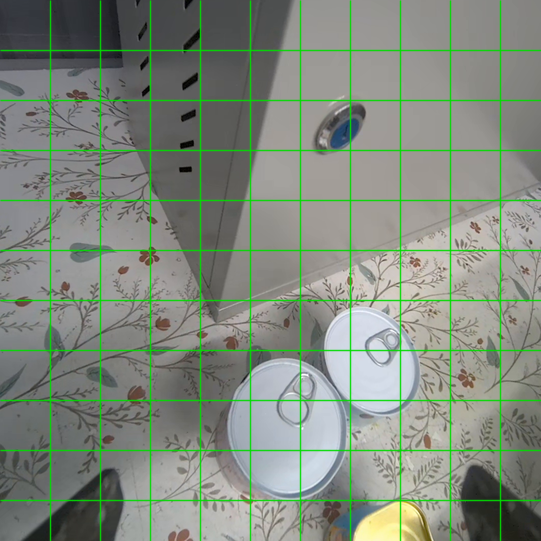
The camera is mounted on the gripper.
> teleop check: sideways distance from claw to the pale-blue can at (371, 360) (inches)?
right: 2.4
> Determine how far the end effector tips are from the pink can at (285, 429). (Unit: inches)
4.5
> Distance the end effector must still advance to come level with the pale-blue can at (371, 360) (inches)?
5.3
